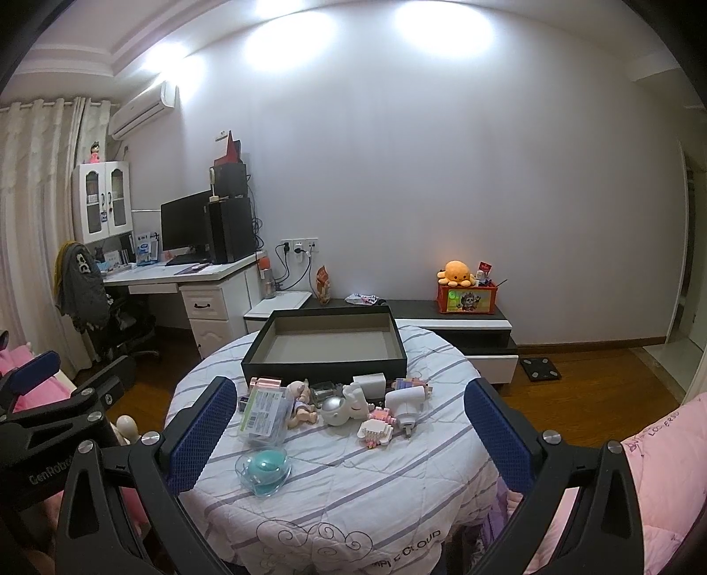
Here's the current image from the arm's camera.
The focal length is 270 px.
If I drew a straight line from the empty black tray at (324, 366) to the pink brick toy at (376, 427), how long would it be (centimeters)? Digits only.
13.5

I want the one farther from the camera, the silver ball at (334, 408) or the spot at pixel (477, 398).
silver ball at (334, 408)

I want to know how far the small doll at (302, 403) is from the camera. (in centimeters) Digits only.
37.3

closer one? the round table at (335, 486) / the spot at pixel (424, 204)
round table at (335, 486)

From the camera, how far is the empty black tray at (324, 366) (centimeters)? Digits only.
42.4

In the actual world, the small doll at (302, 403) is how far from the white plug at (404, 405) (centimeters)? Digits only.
14.6

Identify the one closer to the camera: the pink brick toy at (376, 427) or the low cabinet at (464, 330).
pink brick toy

